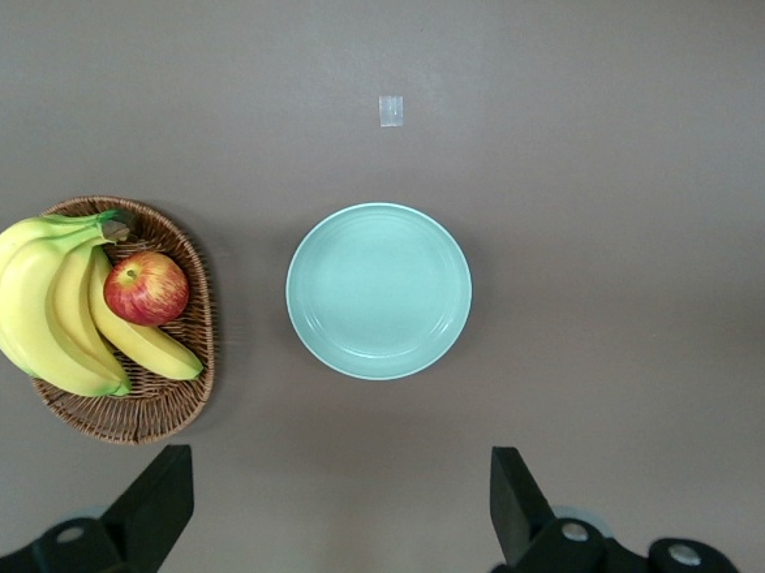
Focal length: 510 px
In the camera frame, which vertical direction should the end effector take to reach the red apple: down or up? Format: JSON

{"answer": "up"}

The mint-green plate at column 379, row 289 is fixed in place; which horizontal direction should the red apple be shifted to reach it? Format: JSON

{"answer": "right"}

